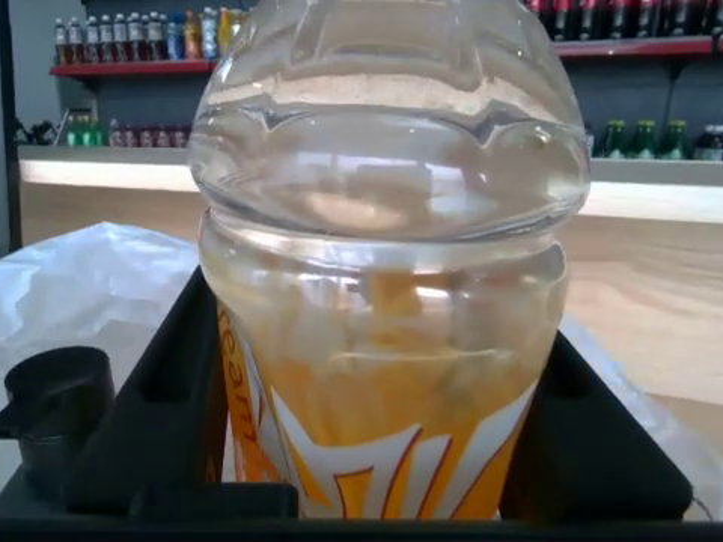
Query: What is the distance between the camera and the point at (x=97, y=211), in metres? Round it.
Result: The z-distance from the camera to the point at (x=97, y=211) is 0.51 metres.
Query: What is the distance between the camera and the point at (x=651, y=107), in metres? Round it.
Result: The z-distance from the camera to the point at (x=651, y=107) is 1.77 metres.
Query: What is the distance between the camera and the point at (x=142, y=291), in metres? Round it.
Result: The z-distance from the camera to the point at (x=142, y=291) is 0.27 metres.
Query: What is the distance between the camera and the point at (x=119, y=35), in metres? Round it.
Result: The z-distance from the camera to the point at (x=119, y=35) is 1.76 metres.
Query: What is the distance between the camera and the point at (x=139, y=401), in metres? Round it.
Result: The z-distance from the camera to the point at (x=139, y=401) is 0.08 metres.
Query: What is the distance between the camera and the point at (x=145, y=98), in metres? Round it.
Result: The z-distance from the camera to the point at (x=145, y=98) is 2.02 metres.
